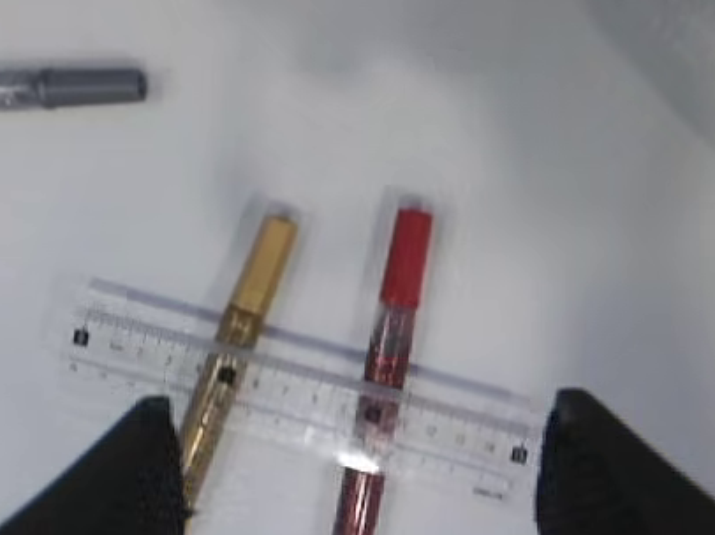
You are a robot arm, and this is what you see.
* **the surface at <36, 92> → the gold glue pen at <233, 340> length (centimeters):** 10.5
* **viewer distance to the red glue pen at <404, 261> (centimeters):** 28.5
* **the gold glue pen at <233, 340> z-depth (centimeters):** 29.4
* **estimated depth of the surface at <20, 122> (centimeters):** 29.8
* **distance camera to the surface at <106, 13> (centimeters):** 29.1
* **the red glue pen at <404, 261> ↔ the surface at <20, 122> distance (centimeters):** 14.0
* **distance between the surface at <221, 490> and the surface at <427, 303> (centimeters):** 9.9
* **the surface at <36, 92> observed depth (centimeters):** 28.6
